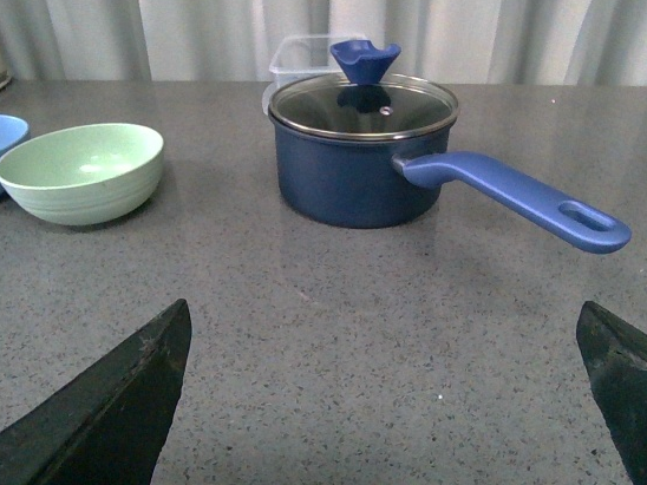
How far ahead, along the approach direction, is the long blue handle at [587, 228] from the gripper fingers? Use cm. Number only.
12.5
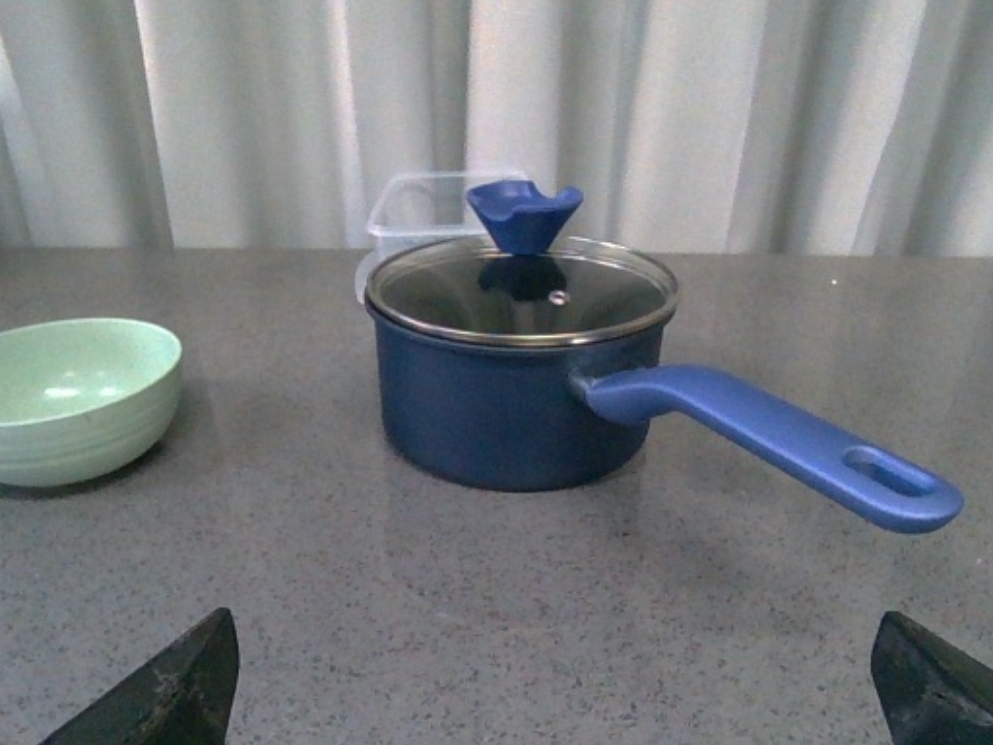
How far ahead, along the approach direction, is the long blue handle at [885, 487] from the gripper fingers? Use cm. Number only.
12.8
